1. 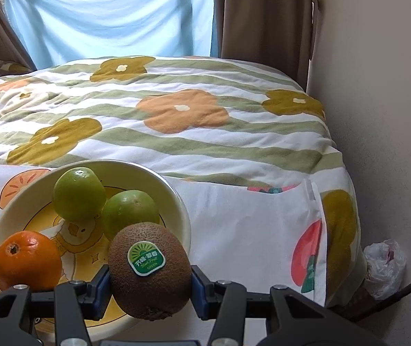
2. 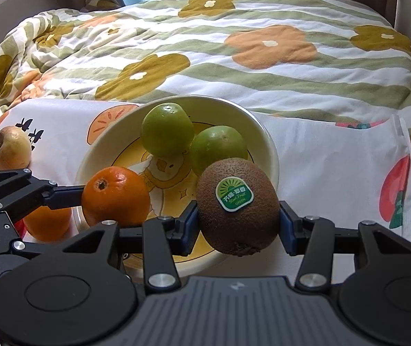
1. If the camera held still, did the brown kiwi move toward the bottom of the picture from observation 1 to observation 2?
no
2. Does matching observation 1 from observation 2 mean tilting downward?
no
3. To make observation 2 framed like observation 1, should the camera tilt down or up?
up
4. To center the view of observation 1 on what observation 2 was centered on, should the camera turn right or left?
left
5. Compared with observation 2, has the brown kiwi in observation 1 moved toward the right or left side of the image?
left
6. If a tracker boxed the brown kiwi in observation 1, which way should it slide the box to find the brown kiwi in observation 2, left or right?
right
